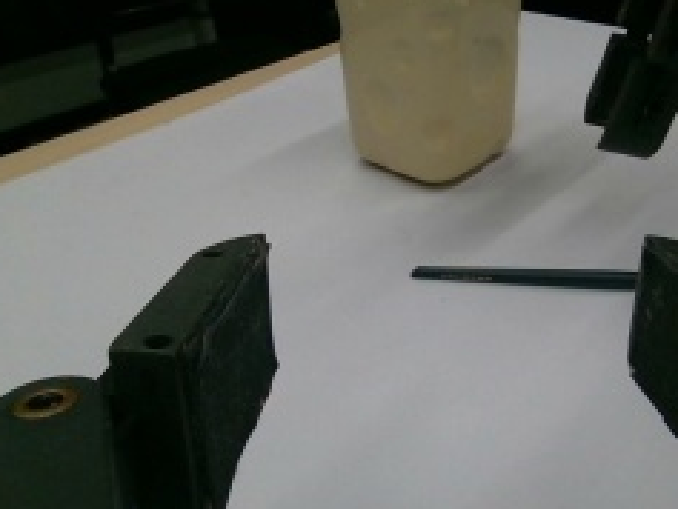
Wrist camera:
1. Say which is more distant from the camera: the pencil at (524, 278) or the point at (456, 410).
the pencil at (524, 278)
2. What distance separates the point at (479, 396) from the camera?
0.229 m
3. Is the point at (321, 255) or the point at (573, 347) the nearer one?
the point at (573, 347)
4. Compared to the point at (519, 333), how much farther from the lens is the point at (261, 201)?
0.120 m
